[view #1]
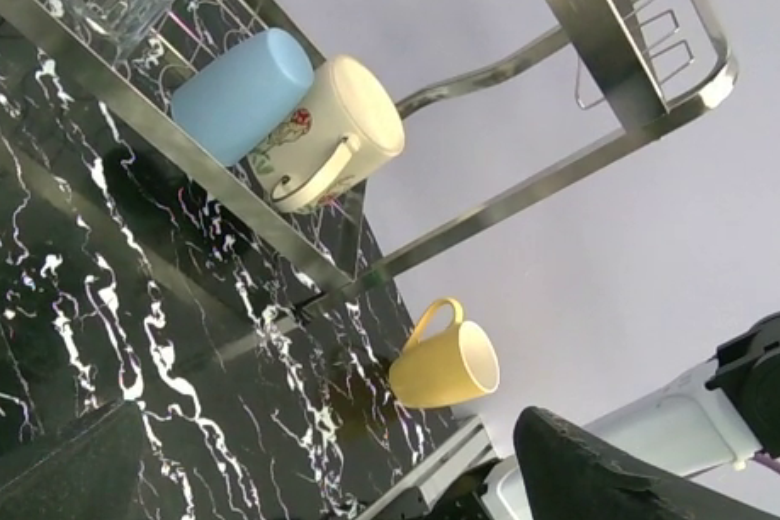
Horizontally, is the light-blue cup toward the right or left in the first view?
left

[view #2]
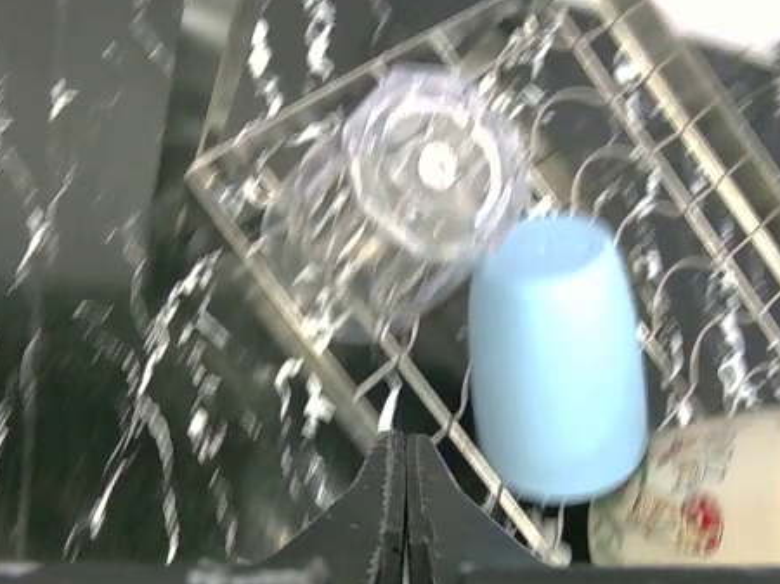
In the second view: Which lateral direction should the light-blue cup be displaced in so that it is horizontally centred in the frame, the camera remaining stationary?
left

